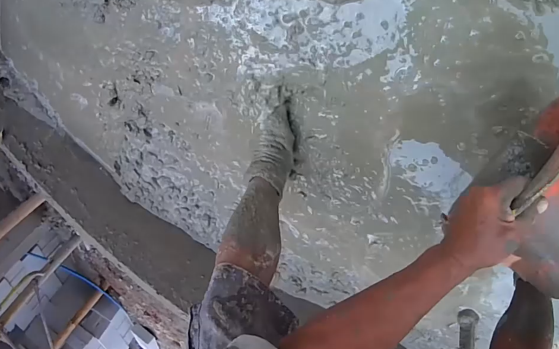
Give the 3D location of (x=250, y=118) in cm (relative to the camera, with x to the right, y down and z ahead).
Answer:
(-5.8, -10.9, 71.5)

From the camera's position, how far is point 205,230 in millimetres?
957

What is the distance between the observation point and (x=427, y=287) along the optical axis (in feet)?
1.025

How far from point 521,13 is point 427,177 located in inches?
14.08

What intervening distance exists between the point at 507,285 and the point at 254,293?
1.931 ft

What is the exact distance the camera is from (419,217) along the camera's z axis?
2.380ft

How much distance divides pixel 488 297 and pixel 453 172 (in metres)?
0.366

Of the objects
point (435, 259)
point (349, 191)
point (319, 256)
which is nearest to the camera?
point (435, 259)

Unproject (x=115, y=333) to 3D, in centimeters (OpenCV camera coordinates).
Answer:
(-121.6, 113.8, 228.9)

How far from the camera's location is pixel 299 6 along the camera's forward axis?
1.839ft

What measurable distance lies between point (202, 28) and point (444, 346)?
1028mm

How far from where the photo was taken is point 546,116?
17.73 inches

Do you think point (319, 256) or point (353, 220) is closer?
point (353, 220)

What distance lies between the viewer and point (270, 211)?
0.662 metres

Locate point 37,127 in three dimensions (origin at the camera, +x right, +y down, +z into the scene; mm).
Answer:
(-727, -135, 911)

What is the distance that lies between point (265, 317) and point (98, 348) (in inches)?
90.01

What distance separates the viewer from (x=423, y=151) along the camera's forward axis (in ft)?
2.111

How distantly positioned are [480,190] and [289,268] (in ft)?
2.277

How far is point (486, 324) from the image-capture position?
78.0cm

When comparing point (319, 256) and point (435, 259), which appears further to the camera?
point (319, 256)

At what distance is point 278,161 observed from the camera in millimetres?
716

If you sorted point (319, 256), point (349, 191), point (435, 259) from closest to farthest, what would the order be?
1. point (435, 259)
2. point (349, 191)
3. point (319, 256)
